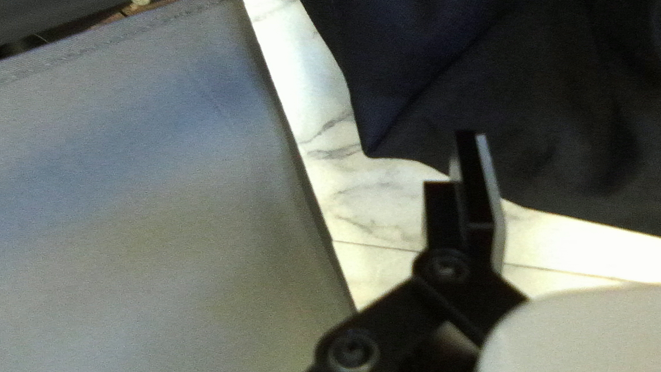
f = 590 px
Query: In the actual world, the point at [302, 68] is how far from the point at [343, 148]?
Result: 3.9 centimetres
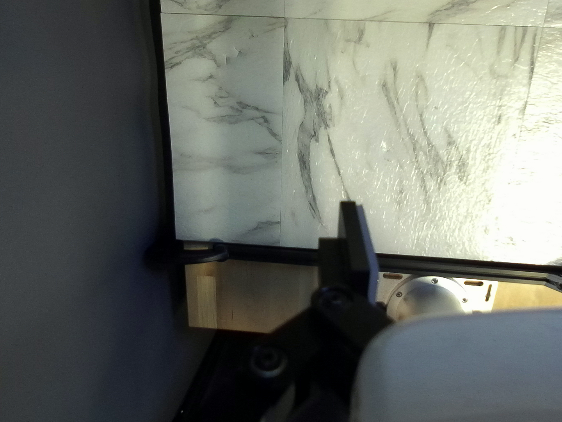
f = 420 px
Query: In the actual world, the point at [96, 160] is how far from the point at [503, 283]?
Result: 56.4 centimetres
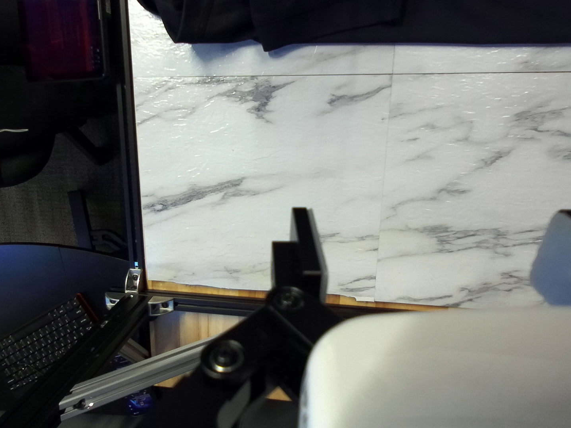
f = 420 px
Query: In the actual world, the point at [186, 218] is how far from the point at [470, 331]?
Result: 48.8 centimetres
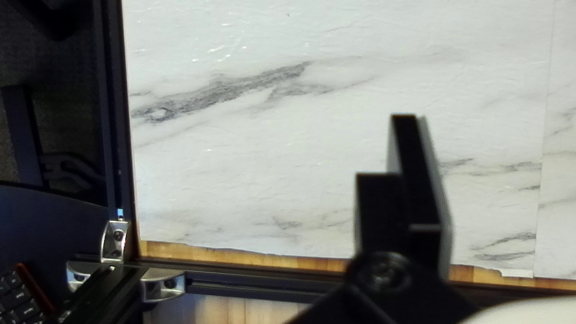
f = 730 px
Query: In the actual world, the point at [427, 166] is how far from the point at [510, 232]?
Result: 42.3 centimetres
